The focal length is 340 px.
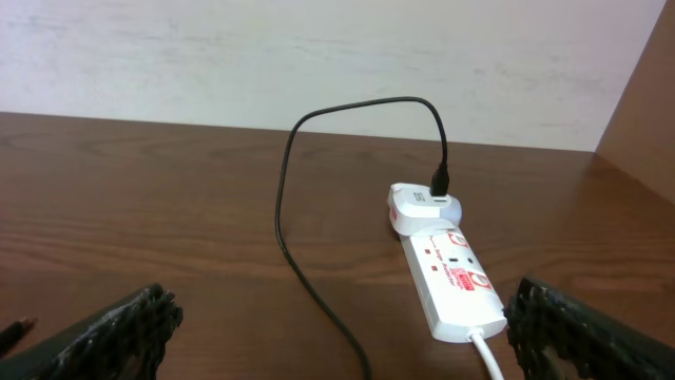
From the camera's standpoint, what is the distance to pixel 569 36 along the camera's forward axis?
557mm

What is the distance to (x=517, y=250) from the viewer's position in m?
0.377

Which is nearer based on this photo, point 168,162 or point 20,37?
point 168,162

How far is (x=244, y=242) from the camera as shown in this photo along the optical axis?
35.6cm

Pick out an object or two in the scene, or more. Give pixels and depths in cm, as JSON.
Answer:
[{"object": "adapter", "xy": [419, 206], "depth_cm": 34.4}, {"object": "socket", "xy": [448, 268], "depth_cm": 30.7}, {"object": "charger", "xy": [278, 211], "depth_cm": 39.3}]

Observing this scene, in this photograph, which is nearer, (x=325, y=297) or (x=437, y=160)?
(x=325, y=297)

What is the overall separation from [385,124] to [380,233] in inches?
11.66

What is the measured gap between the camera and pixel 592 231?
420mm

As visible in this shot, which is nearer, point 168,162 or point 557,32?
point 168,162

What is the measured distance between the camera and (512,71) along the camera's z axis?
0.582 m

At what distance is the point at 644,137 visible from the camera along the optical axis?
1.836 feet

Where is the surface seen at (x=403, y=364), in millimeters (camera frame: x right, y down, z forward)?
(52, 132, 255)

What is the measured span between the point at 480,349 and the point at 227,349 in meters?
0.191

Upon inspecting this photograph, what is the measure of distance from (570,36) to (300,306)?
605 millimetres

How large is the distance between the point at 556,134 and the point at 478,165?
222mm

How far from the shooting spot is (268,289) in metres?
0.306

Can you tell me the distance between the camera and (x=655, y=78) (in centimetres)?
54.7

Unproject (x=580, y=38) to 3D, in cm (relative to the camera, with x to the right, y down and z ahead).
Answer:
(40.6, -24.7, 55.9)
